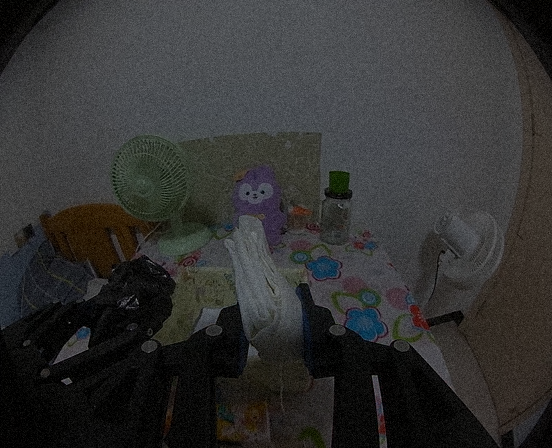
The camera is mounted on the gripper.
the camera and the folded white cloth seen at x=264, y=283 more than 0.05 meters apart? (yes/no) yes
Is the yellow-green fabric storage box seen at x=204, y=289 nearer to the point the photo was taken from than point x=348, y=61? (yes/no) yes
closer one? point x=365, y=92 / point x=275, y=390 point x=275, y=390
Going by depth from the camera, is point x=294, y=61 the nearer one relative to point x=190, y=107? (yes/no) yes
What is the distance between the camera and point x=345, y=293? 0.387 meters
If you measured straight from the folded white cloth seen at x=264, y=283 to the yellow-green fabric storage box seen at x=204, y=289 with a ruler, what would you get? 0.271 meters
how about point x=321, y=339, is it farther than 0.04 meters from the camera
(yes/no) yes
